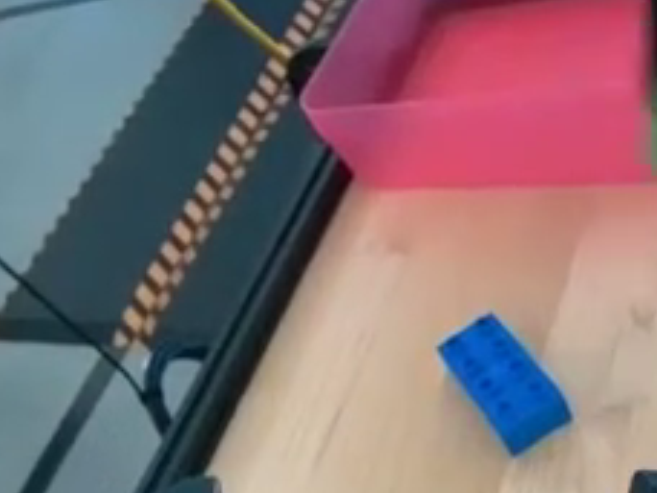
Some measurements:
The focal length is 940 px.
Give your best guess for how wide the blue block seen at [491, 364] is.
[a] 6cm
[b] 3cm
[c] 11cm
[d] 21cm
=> b
